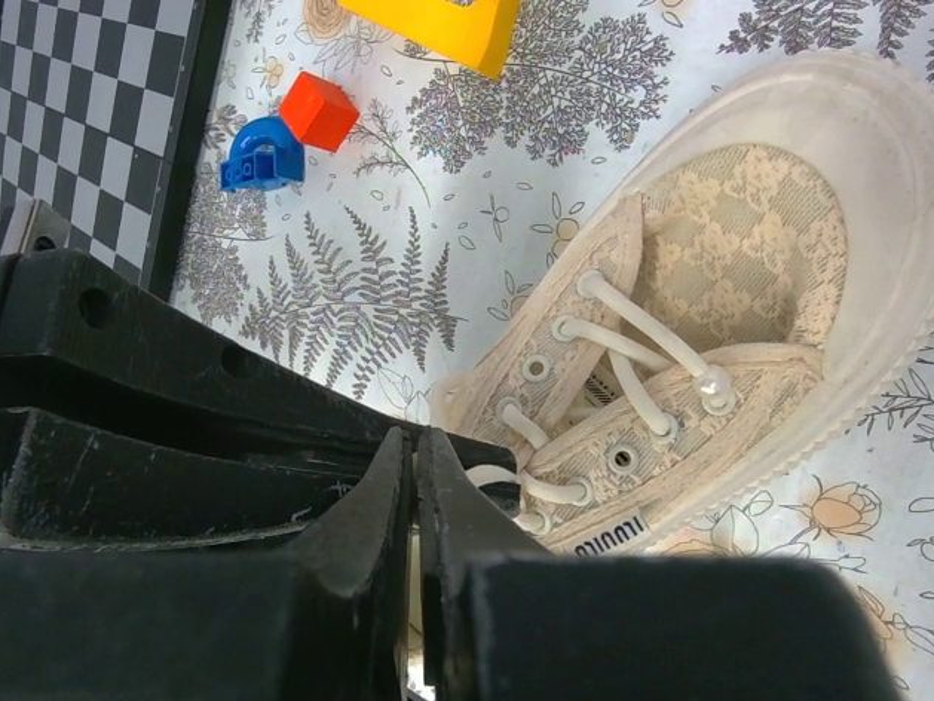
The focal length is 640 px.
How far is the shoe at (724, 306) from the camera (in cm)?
18.7
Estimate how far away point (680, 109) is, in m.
0.230
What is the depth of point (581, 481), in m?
0.192
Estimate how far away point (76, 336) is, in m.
0.112
